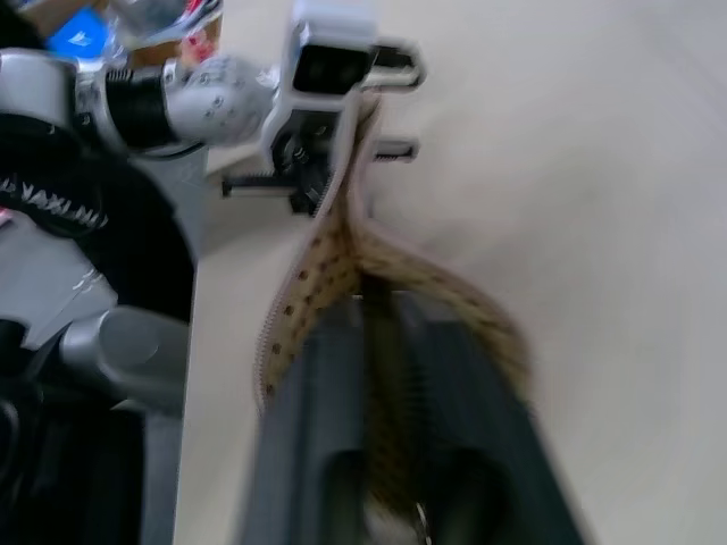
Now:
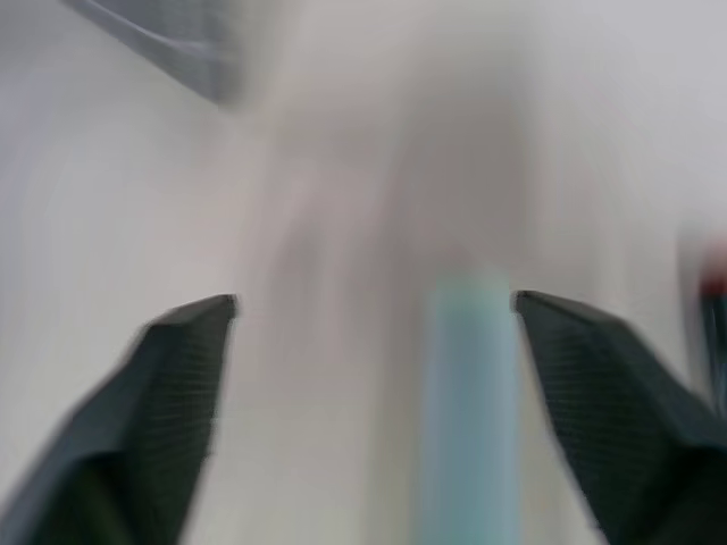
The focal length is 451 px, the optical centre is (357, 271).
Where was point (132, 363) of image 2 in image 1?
on the gripper
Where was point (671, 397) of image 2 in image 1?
on the gripper
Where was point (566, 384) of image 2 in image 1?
on the gripper
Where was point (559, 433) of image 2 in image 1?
on the gripper
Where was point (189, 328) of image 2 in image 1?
on the gripper
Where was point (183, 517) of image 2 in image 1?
on the gripper
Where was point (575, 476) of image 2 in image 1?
on the gripper
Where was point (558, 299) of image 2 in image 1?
on the gripper
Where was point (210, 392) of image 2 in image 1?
on the gripper
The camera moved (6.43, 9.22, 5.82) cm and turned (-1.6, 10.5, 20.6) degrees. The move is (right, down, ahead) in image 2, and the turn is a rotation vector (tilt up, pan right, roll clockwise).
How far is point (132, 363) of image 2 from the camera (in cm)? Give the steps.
Match in image 1: it moves with the camera, so can't triangulate
Depth ≈ 6.6 cm
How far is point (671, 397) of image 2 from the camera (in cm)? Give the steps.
Match in image 1: it moves with the camera, so can't triangulate
Depth ≈ 6.0 cm
